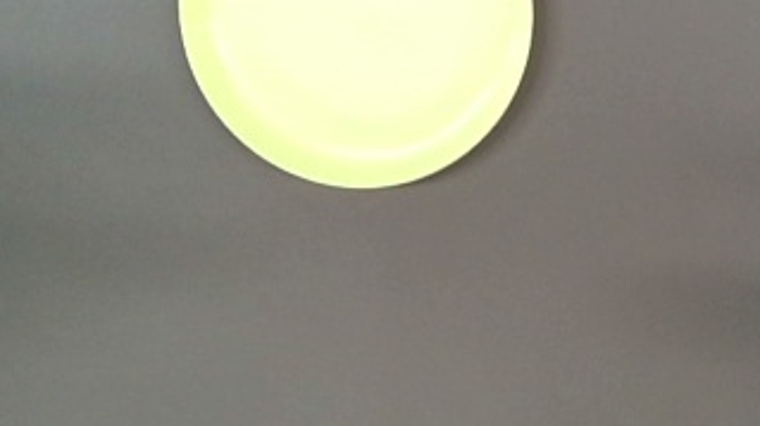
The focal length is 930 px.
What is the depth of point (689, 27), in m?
0.487
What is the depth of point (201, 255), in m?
0.529
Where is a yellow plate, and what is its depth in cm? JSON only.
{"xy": [353, 1], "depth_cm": 48.9}
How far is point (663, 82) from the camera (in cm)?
49.4
